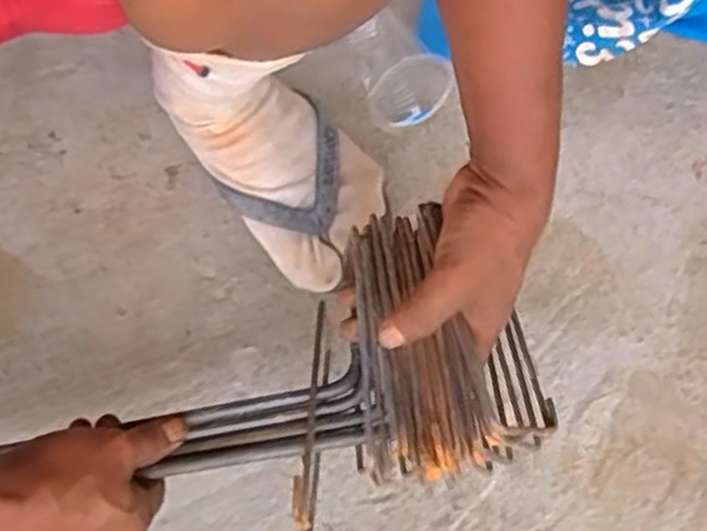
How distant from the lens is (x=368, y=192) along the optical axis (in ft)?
2.10

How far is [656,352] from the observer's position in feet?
2.05

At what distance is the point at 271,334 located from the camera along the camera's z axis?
0.64m

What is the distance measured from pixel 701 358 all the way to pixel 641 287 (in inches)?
2.82

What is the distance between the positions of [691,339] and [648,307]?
0.134ft

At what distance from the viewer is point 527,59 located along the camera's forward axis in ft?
1.33

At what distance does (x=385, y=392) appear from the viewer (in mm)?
476

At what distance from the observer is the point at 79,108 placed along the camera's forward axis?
712 mm

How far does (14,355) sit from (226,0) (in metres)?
0.43

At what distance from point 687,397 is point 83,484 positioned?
0.43 m

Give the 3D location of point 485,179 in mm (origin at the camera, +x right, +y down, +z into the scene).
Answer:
(73, -47, 440)

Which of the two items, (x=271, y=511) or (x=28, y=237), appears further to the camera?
(x=28, y=237)

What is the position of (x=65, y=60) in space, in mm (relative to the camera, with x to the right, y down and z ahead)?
(-252, -181, 728)

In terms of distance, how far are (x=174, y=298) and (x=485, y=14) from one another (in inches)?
14.19

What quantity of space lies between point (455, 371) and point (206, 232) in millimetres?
286

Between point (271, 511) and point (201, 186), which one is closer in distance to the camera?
point (271, 511)

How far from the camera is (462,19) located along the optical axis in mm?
414

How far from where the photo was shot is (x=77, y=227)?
2.224 feet

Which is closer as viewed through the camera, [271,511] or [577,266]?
[271,511]

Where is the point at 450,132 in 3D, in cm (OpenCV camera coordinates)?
(8.5, -11.6, 69.3)

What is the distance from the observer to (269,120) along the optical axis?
2.020 ft
